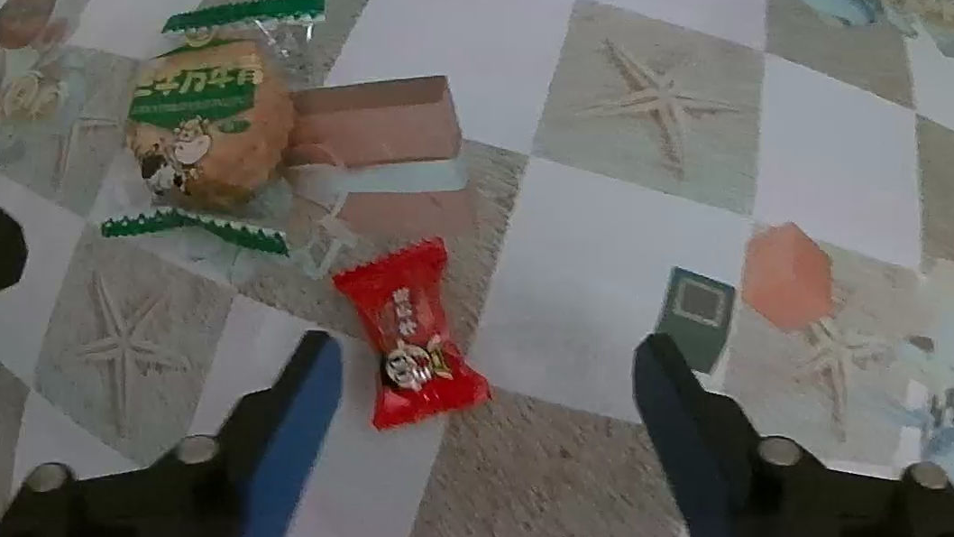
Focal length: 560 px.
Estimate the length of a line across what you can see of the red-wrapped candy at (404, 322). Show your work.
Real size ≈ 4.1 cm
Opposite edges: (384, 256), (434, 415)
Size in pixels = √((434 - 384)² + (415 - 256)²) = 167 px
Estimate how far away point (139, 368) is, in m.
0.134
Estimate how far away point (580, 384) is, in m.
0.132
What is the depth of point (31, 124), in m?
0.165
